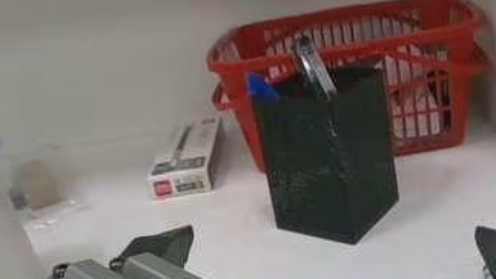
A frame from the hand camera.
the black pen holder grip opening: 9.4 cm
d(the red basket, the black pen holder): 13.4 cm
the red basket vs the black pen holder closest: The black pen holder
